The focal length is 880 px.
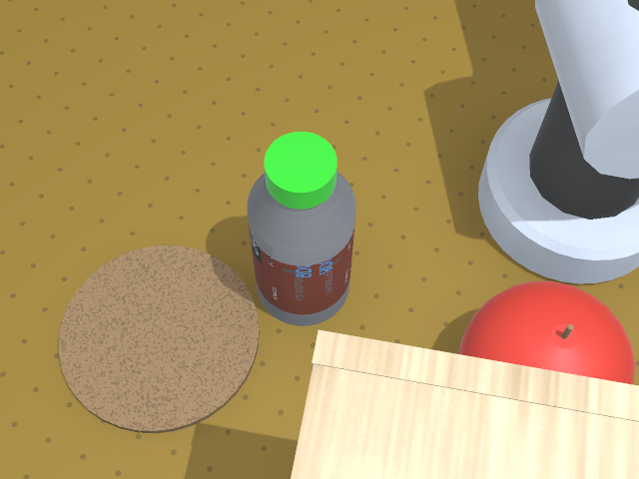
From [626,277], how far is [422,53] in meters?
0.181

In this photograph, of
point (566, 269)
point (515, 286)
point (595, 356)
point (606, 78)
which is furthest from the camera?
point (566, 269)

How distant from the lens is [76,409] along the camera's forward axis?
429mm

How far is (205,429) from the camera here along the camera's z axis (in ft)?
1.393

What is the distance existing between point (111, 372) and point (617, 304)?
0.261m

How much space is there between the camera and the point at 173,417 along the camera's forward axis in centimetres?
42.3

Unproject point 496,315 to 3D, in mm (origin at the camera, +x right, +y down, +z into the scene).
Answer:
(78, 34, 387)

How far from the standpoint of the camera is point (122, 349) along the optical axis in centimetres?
44.0

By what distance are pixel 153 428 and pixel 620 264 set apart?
24.5 cm

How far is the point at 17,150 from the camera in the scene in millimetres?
501

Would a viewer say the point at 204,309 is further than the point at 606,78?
Yes

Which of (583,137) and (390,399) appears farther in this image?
(583,137)

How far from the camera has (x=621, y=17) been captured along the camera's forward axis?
33.8 cm

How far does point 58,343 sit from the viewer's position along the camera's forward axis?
44.5 cm

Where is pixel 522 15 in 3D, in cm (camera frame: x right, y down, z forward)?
(12.7, -14.1, 55.1)

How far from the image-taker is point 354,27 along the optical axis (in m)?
0.546

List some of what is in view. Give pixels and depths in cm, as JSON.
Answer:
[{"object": "coaster", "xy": [159, 338], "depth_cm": 44.2}]

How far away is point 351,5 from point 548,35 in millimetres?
197
